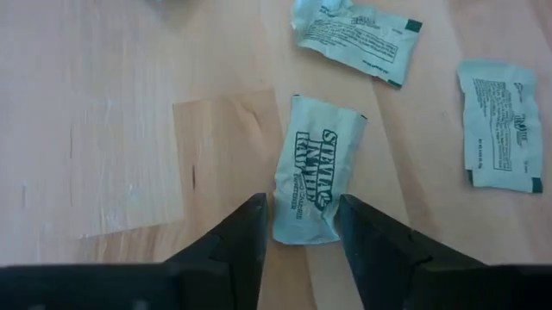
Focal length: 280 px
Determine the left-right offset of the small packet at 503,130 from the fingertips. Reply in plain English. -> It's 8.7 centimeters to the right.
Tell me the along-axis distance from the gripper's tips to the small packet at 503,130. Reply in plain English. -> Still 2.0 centimeters.
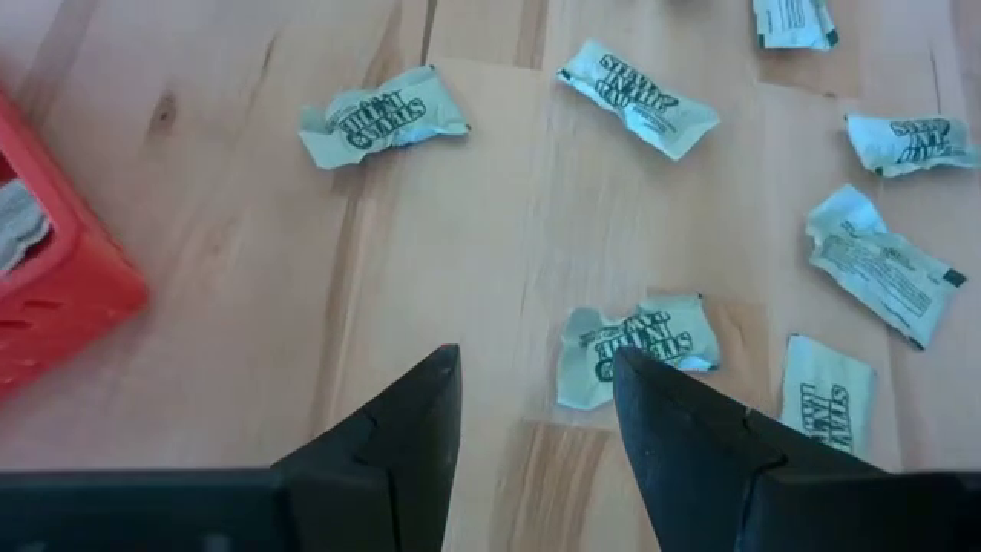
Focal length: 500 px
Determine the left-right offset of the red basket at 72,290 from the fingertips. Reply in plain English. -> It's 10.6 centimeters to the left.
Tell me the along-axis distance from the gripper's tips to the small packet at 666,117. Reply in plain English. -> Still 8.7 centimeters.
